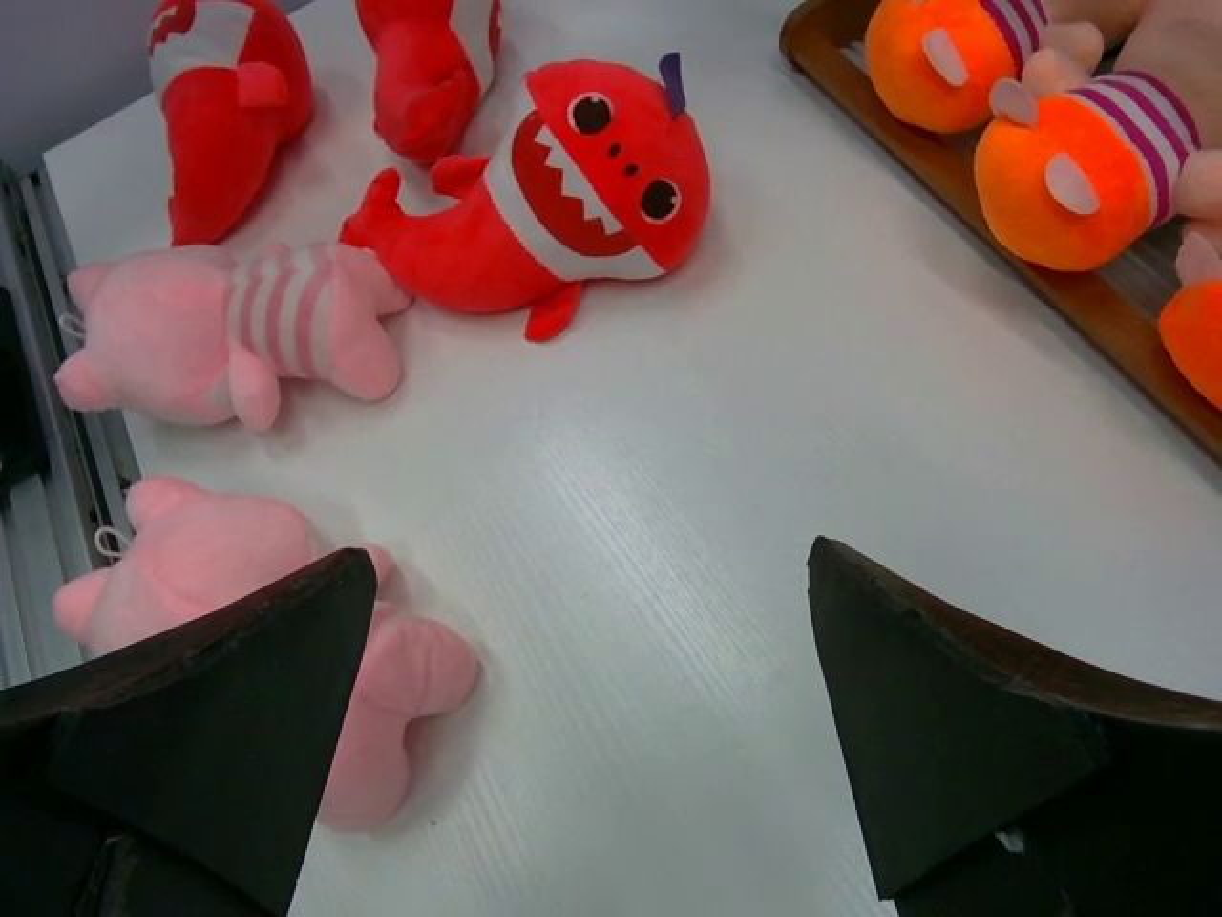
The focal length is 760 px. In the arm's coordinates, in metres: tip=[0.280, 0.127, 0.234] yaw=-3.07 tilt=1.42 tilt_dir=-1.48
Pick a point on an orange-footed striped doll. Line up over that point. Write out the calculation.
Orange-footed striped doll: pixel (1089, 161)
Going straight down, the gripper lands at: (685, 755)
Error right in the picture ≈ 0.196 m
Error up in the picture ≈ 0.213 m
Picture right, in the arm's axes = (cos(yaw), sin(yaw)) = (cos(-3.07), sin(-3.07)) = (-0.997, -0.072)
Picture up, in the arm's axes = (-sin(yaw), cos(yaw)) = (0.072, -0.997)
Move = error right × picture right + error up × picture up = 0.196 × (-0.997, -0.072) + 0.213 × (0.072, -0.997) = (-0.180, -0.226) m
New position = tip + move = (0.280, 0.127) + (-0.180, -0.226) = (0.100, -0.099) m
Distance to move = √((-0.180)² + (-0.226)²) = 0.289 m
Lined up already (within 0.02 m)? 0.289 ≥ 0.02, so no
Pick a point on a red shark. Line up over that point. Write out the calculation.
Red shark: pixel (596, 190)
Going straight down, the gripper lands at: (685, 755)
Error right in the picture ≈ -0.024 m
Error up in the picture ≈ 0.268 m
Picture right, in the arm's axes = (cos(yaw), sin(yaw)) = (cos(-3.07), sin(-3.07)) = (-0.997, -0.072)
Picture up, in the arm's axes = (-sin(yaw), cos(yaw)) = (0.072, -0.997)
Move = error right × picture right + error up × picture up = -0.024 × (-0.997, -0.072) + 0.268 × (0.072, -0.997) = (0.043, -0.265) m
New position = tip + move = (0.280, 0.127) + (0.043, -0.265) = (0.323, -0.138) m
Distance to move = √(0.043² + (-0.265)²) = 0.268 m
Lined up already (within 0.02 m)? 0.268 ≥ 0.02, so no
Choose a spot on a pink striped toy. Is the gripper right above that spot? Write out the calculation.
Pink striped toy: pixel (197, 333)
Going straight down, the gripper lands at: (685, 755)
Error right in the picture ≈ -0.252 m
Error up in the picture ≈ 0.219 m
Picture right, in the arm's axes = (cos(yaw), sin(yaw)) = (cos(-3.07), sin(-3.07)) = (-0.997, -0.072)
Picture up, in the arm's axes = (-sin(yaw), cos(yaw)) = (0.072, -0.997)
Move = error right × picture right + error up × picture up = -0.252 × (-0.997, -0.072) + 0.219 × (0.072, -0.997) = (0.267, -0.200) m
New position = tip + move = (0.280, 0.127) + (0.267, -0.200) = (0.547, -0.073) m
Distance to move = √(0.267² + (-0.200)²) = 0.334 m
Lined up (within 0.02 m)? 0.334 ≥ 0.02, so no
